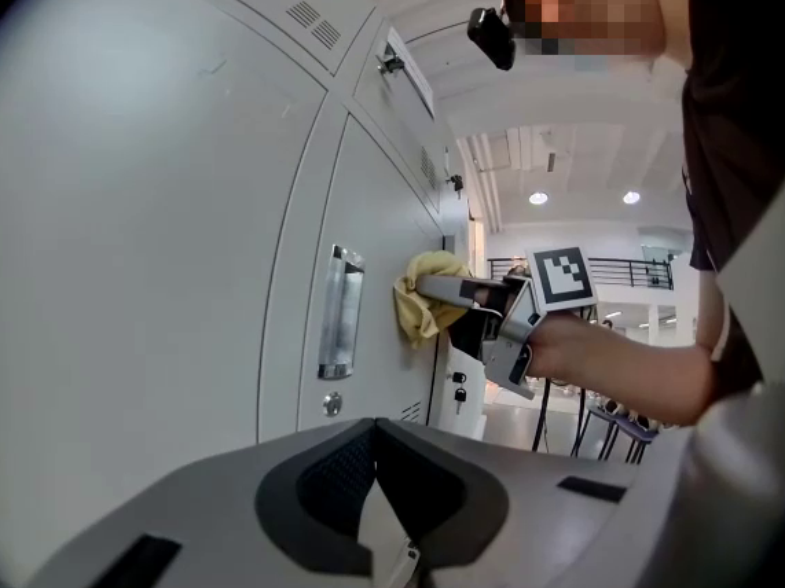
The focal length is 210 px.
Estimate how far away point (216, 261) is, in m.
0.091
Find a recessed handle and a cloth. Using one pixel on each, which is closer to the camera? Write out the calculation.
Recessed handle: at (340, 331), depth ≈ 17.0 cm
Cloth: at (422, 294), depth ≈ 24.6 cm
Compare the depths: 17.0 < 24.6
Answer: recessed handle
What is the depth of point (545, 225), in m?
4.182
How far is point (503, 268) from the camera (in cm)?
509.5
